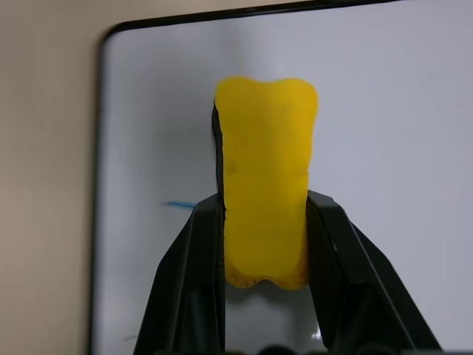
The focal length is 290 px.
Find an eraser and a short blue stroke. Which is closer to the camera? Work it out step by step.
Eraser: pixel (266, 199), depth ≈ 8.6 cm
Short blue stroke: pixel (179, 203), depth ≈ 10.8 cm
Compare the depths: 8.6 < 10.8
Closer to the camera: eraser
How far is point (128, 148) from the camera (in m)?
0.113
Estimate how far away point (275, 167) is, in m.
0.088
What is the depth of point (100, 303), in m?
0.102
